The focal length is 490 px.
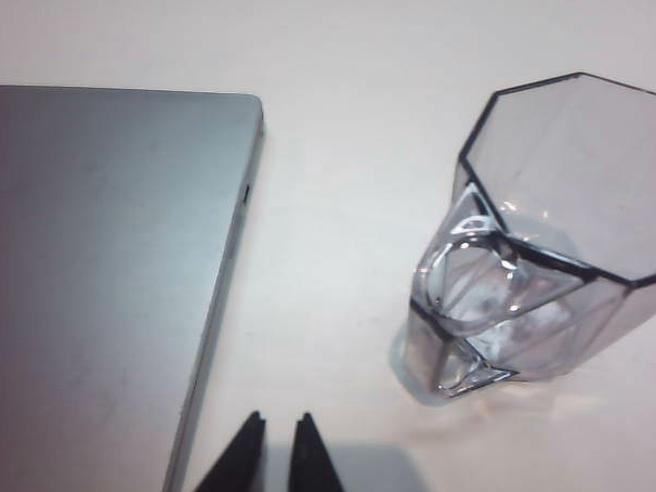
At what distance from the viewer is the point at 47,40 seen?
0.360 metres

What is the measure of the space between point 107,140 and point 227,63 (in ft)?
0.351

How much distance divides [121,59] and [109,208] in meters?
0.153

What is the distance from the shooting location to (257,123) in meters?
0.276

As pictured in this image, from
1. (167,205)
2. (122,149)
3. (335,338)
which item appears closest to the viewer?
(335,338)

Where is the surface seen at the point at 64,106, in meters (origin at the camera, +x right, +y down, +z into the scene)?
(-0.154, -0.081, 0.288)

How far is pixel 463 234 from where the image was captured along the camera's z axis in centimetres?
13.7

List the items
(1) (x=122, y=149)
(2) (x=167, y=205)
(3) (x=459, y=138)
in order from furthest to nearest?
1. (3) (x=459, y=138)
2. (1) (x=122, y=149)
3. (2) (x=167, y=205)

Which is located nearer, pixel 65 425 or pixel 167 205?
pixel 65 425

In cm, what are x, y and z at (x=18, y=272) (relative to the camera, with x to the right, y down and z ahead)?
(-14.2, 1.2, 22.8)

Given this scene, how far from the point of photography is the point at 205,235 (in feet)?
0.771

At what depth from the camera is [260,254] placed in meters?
0.251

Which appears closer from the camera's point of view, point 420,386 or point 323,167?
point 420,386

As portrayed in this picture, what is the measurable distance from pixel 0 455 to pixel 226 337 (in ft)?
0.310

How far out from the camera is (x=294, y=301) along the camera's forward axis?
0.774ft

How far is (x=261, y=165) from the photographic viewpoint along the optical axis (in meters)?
0.284

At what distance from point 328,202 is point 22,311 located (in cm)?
15.3

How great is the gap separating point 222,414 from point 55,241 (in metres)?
0.116

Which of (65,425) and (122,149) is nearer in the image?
(65,425)

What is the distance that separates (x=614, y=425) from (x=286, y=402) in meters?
0.134

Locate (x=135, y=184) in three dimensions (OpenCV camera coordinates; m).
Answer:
(-0.099, -0.031, 0.253)

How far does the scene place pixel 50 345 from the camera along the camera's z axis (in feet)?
0.682

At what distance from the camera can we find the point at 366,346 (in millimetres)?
223
